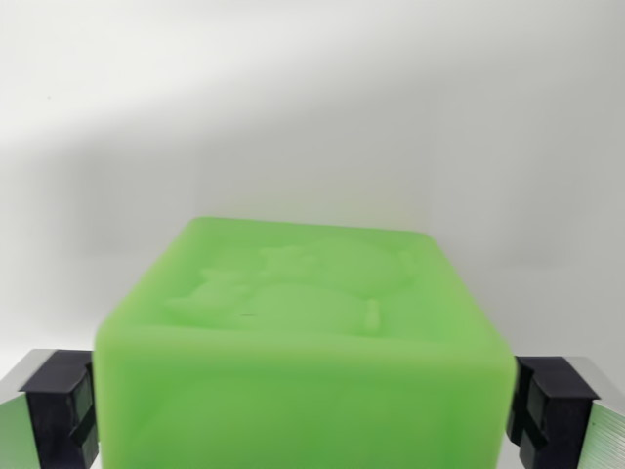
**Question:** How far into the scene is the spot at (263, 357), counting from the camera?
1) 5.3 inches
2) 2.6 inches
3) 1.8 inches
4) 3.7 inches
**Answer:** 2) 2.6 inches

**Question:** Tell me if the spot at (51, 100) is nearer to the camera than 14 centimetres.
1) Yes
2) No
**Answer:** 1) Yes

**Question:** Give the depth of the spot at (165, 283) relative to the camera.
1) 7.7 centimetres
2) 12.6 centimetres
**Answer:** 1) 7.7 centimetres

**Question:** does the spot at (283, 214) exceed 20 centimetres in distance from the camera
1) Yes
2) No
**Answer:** 2) No

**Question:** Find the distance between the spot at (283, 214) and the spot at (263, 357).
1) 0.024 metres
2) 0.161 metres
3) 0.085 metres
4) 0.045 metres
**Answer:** 4) 0.045 metres

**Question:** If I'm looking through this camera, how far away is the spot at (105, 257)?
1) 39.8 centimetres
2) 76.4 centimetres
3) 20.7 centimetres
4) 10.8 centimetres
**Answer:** 4) 10.8 centimetres

